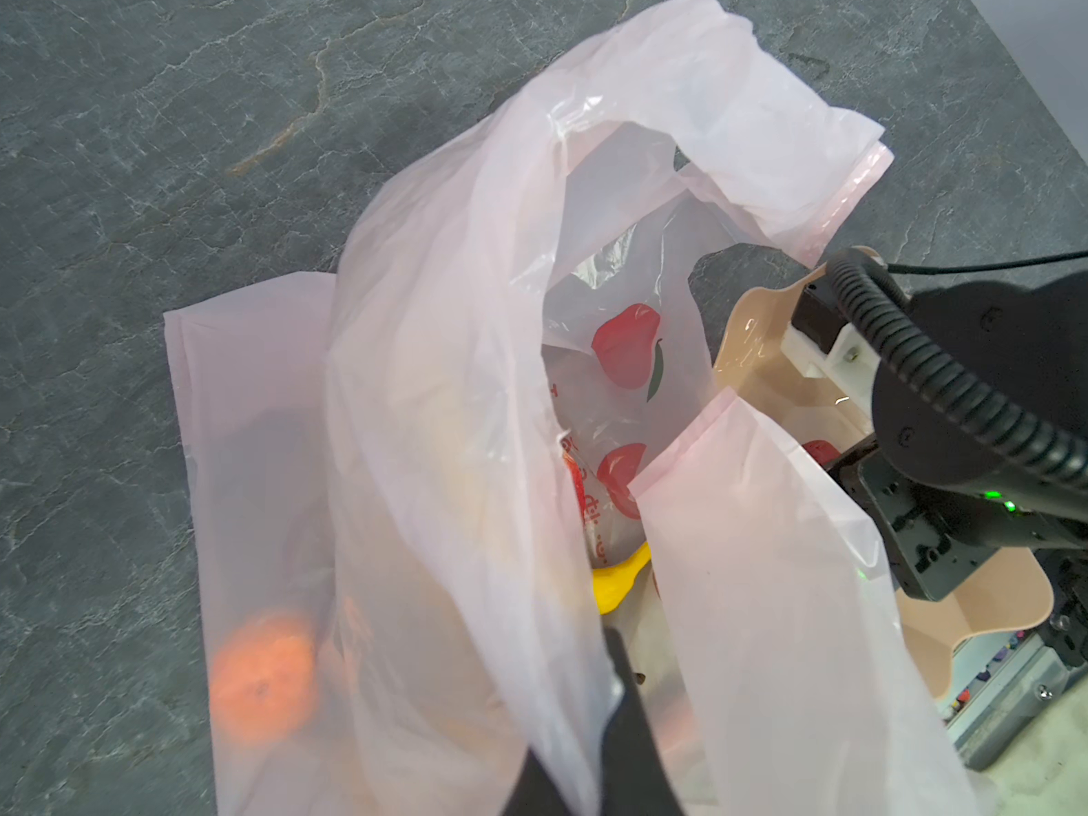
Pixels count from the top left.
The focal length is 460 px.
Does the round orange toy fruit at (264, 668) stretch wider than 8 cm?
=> No.
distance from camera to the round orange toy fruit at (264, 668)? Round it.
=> Around 26 cm.
